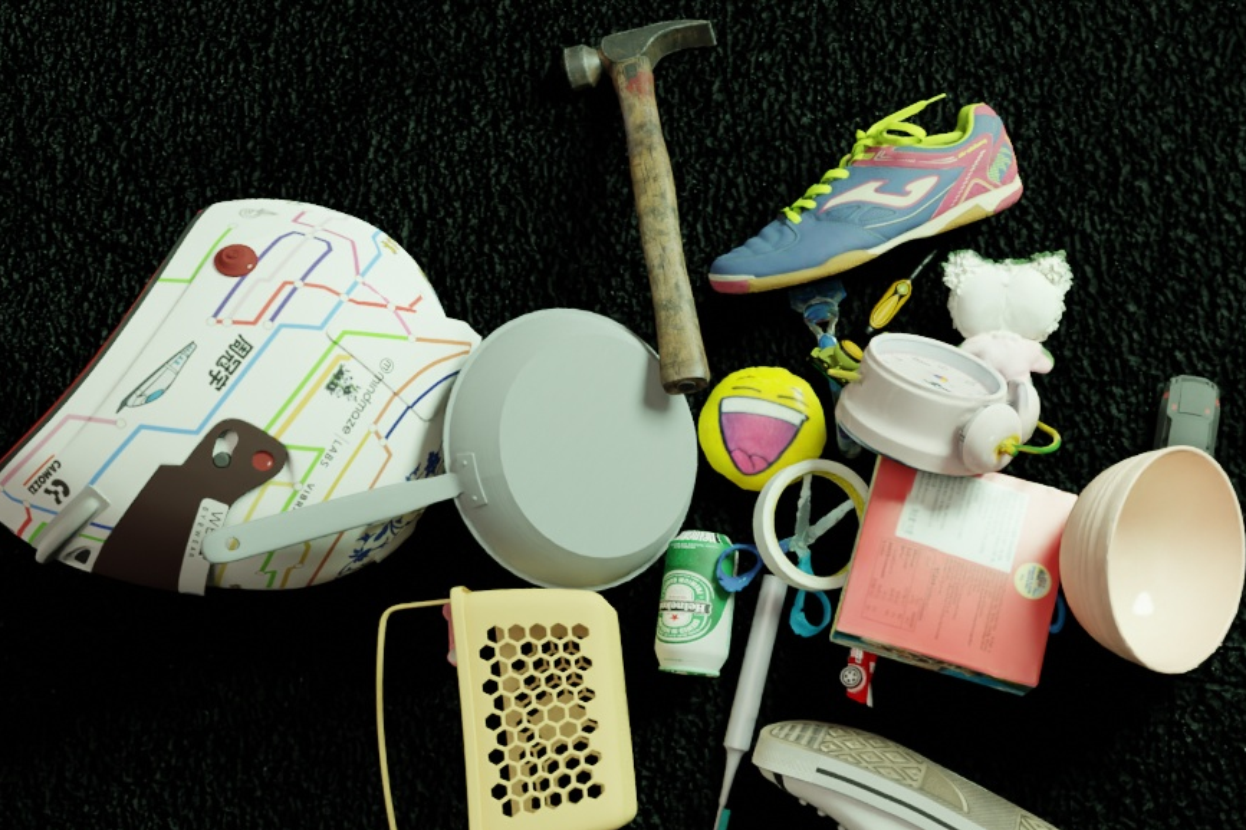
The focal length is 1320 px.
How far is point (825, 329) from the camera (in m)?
0.980
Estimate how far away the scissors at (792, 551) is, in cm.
95.1
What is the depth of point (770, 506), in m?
0.936
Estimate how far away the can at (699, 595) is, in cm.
95.3
